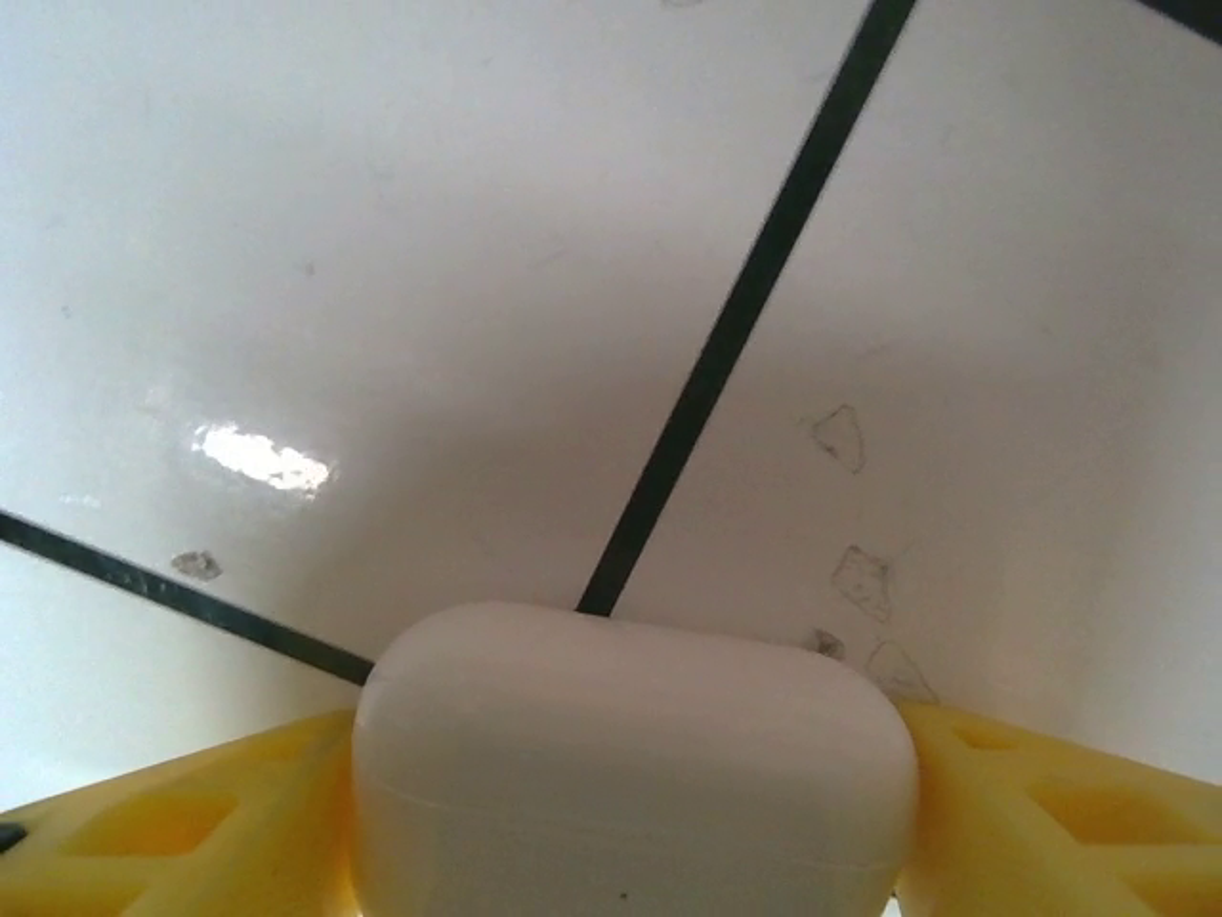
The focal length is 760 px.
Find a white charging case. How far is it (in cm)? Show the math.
Location: (627, 765)
Edges: (354, 759), (915, 759)
Apparent size = 915 - 354 = 561 px
Actual size ≈ 5.6 cm
Distance = focal length * actual size / apparent size = 760 * 5.6 / 561 = 7.6 cm
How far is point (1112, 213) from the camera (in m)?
0.074
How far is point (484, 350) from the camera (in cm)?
7.9
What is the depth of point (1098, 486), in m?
0.082
